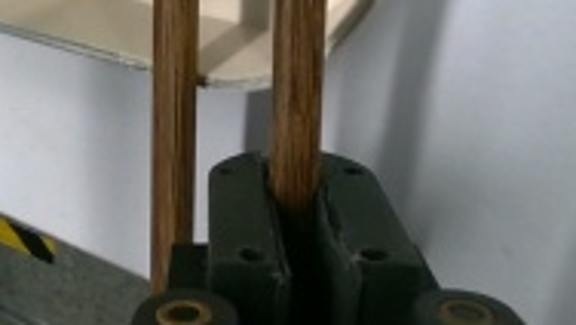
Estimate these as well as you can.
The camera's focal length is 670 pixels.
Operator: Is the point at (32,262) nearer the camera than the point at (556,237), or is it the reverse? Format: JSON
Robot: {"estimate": "point at (556,237)"}
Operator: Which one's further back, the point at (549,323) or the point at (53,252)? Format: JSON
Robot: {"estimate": "point at (53,252)"}
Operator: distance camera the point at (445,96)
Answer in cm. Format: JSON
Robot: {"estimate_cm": 11.1}
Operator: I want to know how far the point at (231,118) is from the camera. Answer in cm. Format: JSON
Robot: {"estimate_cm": 13.2}
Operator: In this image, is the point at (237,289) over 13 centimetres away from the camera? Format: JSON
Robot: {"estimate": false}
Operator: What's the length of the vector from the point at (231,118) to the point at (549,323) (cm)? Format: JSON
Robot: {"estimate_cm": 6.7}
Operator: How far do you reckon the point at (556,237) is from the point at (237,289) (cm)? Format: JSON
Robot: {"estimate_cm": 5.9}
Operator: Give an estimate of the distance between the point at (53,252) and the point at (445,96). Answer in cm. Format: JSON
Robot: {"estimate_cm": 112.0}
